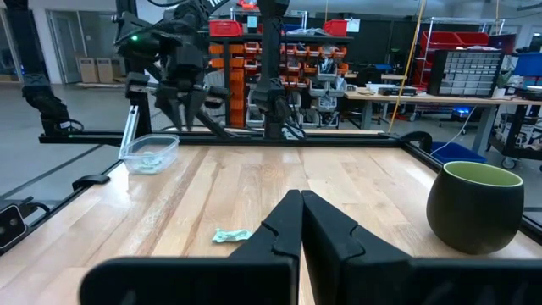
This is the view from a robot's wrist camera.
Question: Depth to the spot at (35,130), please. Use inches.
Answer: 141 inches

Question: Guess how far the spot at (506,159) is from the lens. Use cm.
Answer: 282 centimetres

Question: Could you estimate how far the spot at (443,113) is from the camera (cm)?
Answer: 361 centimetres

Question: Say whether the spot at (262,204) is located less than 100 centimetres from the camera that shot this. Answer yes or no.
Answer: yes

